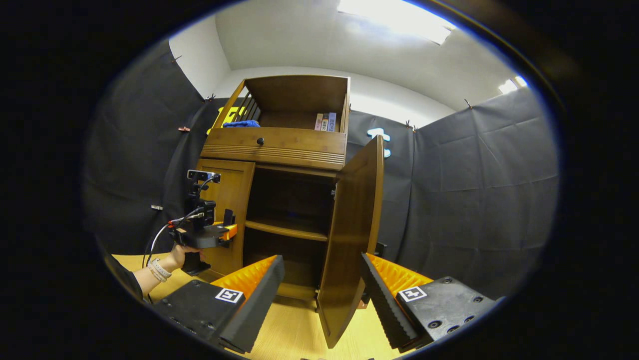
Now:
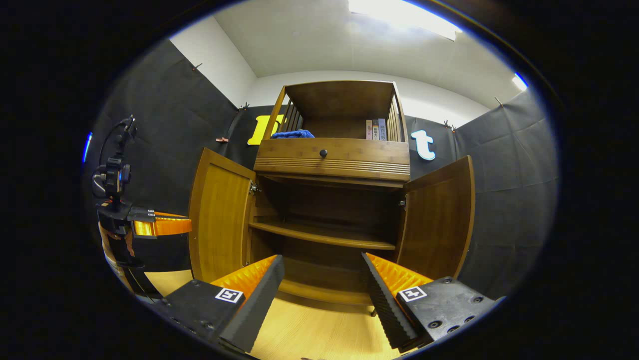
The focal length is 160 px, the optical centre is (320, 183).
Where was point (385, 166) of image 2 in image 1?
[318, 155]
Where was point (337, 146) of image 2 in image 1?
[275, 134]
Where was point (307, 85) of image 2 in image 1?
[266, 78]
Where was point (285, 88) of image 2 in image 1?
[245, 81]
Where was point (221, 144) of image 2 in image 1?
[182, 133]
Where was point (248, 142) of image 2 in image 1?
[207, 131]
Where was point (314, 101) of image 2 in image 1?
[272, 94]
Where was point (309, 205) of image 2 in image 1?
[255, 195]
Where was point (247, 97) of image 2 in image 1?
[216, 89]
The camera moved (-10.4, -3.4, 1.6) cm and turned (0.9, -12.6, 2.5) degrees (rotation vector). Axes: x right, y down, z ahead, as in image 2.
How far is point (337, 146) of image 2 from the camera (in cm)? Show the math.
Match in image 1: (275, 134)
Lens distortion: too large to triangulate
Depth ≈ 51.3 cm
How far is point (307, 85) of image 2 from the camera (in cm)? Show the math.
Match in image 1: (266, 78)
Lens distortion: too large to triangulate
Depth ≈ 70.9 cm
